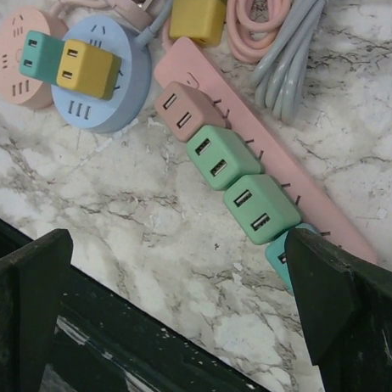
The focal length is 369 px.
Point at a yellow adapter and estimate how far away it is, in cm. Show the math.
Pixel: (197, 10)
Endpoints: (171, 11), (225, 17)
Apparent size = sqrt((225 - 171)^2 + (17 - 11)^2) = 54 px
Physical size ≈ 4.6 cm
Depth = focal length * physical size / apparent size = 369 * 4.6 / 54 = 31.4 cm
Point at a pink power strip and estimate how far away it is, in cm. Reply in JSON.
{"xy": [334, 214], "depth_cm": 24.8}
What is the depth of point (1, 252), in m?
0.46
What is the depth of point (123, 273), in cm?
36.9
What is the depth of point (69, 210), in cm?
40.8
